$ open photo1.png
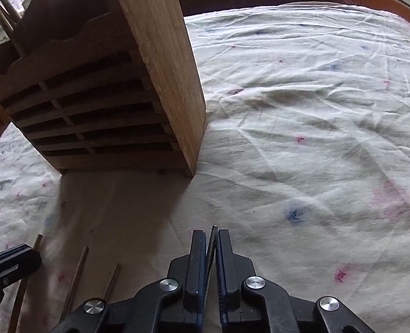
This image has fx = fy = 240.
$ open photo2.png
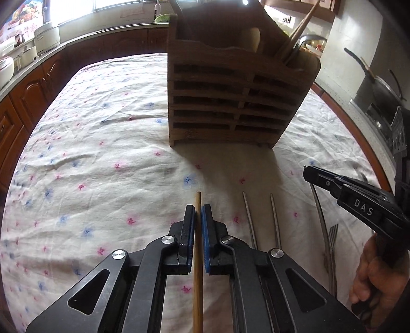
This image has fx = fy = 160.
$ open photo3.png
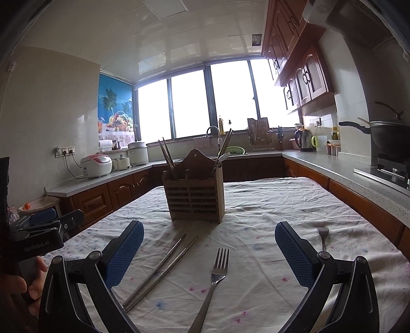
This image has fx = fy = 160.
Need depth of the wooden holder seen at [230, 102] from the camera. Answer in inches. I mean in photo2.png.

5.7 in

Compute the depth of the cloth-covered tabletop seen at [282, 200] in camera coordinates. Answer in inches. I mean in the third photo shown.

18.2 in

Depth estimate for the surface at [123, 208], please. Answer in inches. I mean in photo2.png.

5.1 in

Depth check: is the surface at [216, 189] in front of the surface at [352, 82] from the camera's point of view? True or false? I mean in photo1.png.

true

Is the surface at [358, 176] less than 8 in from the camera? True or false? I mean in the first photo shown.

true

